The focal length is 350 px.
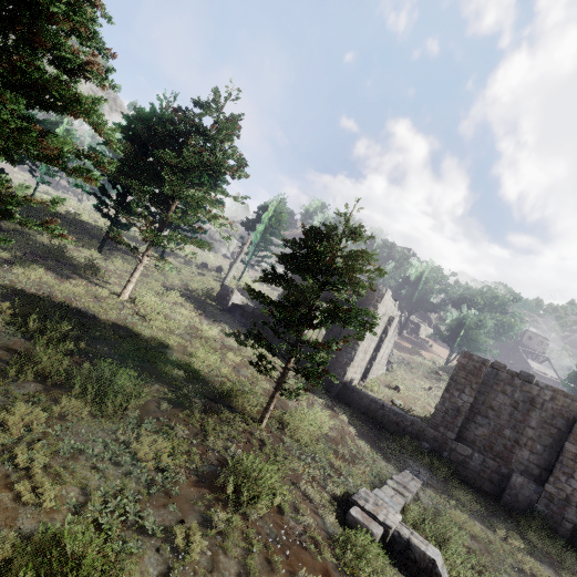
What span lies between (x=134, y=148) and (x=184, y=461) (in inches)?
527

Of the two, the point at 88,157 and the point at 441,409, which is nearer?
the point at 88,157

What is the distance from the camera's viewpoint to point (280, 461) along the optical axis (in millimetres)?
10341

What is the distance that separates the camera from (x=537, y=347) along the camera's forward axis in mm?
70560

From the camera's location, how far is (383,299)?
66.9 feet

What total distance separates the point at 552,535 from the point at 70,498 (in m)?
17.6

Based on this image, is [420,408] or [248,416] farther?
[420,408]

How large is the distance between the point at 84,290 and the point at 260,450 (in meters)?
11.3

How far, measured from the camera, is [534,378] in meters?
16.9

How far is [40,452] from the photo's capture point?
6.27 meters

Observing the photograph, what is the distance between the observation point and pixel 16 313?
10.9 m

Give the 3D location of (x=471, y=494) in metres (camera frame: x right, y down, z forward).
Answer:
(8.00, 9.11, 15.60)

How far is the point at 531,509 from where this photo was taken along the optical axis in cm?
1553

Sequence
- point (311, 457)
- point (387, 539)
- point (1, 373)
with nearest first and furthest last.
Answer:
point (1, 373) < point (387, 539) < point (311, 457)

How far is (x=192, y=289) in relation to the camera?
26032 mm

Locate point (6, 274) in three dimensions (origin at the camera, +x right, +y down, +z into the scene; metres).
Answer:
(-11.11, -0.54, 13.41)

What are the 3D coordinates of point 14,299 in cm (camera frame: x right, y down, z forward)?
(-912, 39, 1133)

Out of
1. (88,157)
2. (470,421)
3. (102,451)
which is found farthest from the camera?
(470,421)

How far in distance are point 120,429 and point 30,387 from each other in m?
2.30

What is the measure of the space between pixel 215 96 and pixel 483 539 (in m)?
21.9

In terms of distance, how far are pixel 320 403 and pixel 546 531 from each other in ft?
33.4

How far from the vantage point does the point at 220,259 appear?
52061 millimetres

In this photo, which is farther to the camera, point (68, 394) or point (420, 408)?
point (420, 408)
